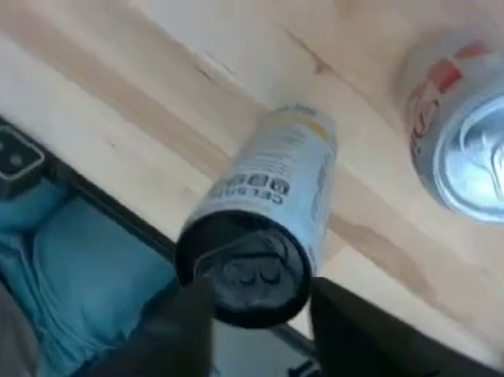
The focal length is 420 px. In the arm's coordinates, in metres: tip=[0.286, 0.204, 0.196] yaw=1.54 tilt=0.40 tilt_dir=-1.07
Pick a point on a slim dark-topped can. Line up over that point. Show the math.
Slim dark-topped can: at (264, 219)
Spot straight below the gripper: (352, 105)
Error right in the image ≈ -0.014 m
Error up in the image ≈ -0.001 m
Image right, in the arm's axes = (cos(yaw), sin(yaw)) = (cos(1.54), sin(1.54)) = (0.031, 1.000)
Image up, in the arm's axes = (-sin(yaw), cos(yaw)) = (-1.000, 0.031)
Move = error right × image right + error up × image up = -0.014 × (0.031, 1.000) + (-0.001) × (-1.000, 0.031) = (0.001, -0.014) m
New position = tip + move = (0.286, 0.204) + (0.001, -0.014) = (0.287, 0.190) m
Length of the move = √(0.001² + (-0.014)²) = 0.014 m
Lined up already (within 0.02 m)? 0.014 < 0.02, so yes
